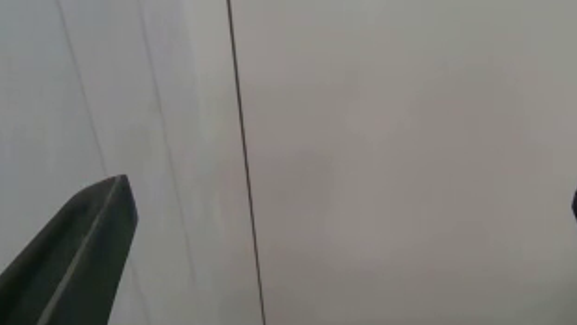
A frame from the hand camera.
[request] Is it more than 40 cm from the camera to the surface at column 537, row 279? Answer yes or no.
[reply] yes
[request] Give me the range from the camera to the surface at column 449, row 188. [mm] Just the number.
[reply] 542
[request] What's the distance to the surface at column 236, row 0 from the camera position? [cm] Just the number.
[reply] 45.2
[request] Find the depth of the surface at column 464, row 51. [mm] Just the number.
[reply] 468
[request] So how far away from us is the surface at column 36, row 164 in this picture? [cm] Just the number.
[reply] 22.8
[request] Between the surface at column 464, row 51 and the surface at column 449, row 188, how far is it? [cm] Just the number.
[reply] 13.3
